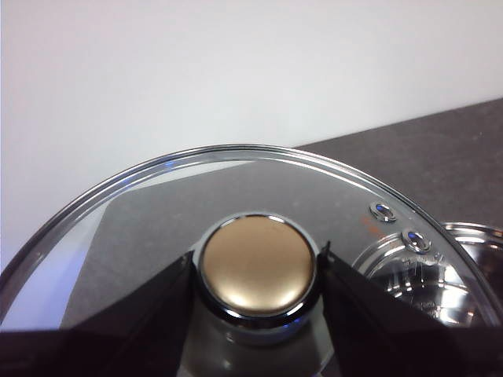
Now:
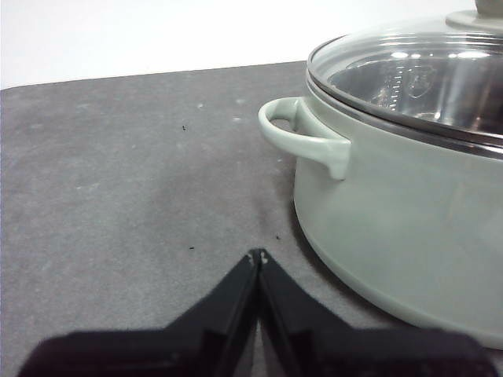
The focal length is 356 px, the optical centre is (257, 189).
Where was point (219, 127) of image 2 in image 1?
hidden
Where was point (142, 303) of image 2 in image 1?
out of view
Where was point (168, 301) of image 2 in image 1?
out of view
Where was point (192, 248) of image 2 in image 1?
out of view
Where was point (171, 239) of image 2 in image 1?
out of view
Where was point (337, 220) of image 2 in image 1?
out of view
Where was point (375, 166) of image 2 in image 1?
out of view
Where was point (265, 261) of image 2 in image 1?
on the gripper
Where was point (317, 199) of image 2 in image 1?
out of view
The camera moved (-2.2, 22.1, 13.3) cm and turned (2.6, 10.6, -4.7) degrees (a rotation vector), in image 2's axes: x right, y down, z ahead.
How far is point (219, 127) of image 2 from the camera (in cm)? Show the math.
In image 1: hidden, so can't triangulate
Depth by eye: about 49.4 cm
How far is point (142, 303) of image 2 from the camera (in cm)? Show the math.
In image 1: out of view, so can't triangulate
Depth by eye: about 25.5 cm
